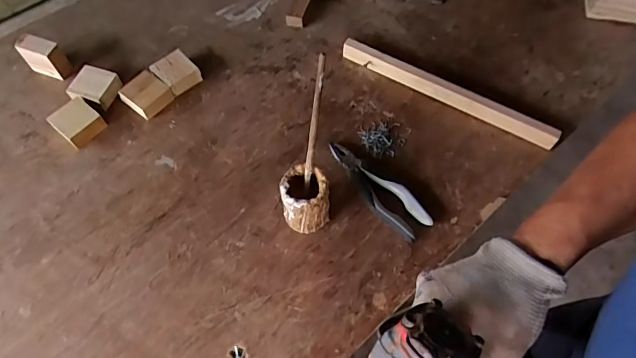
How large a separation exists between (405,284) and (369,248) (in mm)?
70

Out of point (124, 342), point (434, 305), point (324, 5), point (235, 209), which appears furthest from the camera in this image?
point (324, 5)

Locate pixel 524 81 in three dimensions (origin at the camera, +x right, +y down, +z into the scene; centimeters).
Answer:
(35.8, -16.9, 74.1)

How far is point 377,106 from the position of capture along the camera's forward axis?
72.3cm

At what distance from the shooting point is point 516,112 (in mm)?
664

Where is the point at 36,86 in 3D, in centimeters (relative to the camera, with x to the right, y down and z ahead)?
(-48.4, -16.0, 73.2)

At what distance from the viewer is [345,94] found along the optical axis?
2.434ft

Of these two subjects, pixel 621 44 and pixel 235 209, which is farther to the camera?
pixel 621 44

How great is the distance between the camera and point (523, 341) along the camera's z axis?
0.32 metres

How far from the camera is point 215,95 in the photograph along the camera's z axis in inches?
28.68

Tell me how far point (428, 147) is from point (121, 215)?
483 millimetres

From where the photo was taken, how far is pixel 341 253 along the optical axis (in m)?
0.61

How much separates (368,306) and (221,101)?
412 mm

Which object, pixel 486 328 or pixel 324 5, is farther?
pixel 324 5

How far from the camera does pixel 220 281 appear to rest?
58.5cm

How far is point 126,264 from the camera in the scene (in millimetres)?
594

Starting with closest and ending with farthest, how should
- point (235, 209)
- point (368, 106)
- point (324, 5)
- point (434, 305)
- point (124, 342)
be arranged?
point (434, 305) < point (124, 342) < point (235, 209) < point (368, 106) < point (324, 5)

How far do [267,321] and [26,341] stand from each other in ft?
1.01

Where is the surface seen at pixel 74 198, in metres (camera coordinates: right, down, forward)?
(-0.362, 0.028, 0.635)

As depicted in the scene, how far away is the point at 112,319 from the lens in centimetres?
55.8

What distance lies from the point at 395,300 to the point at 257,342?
0.19 meters

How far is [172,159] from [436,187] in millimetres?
413

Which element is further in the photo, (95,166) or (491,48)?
(491,48)
